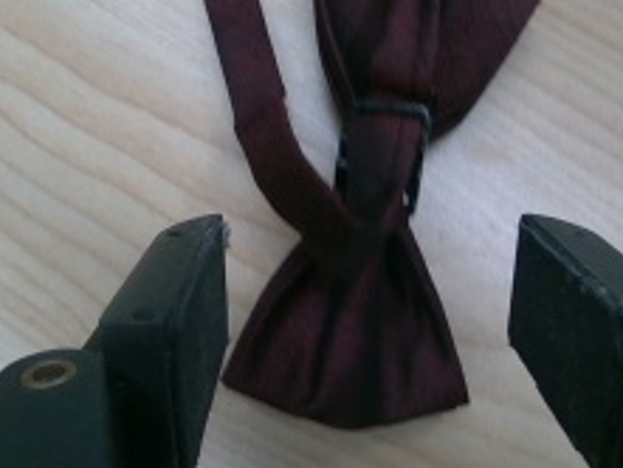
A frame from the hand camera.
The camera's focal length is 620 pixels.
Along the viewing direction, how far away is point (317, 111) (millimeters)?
163 mm

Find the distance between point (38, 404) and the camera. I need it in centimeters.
6.2 cm

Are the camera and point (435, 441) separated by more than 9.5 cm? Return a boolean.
True

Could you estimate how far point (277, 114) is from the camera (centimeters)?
15.3 cm

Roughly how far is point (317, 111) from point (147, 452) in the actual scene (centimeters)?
10.9 cm

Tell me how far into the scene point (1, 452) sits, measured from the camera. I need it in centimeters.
5.6 cm

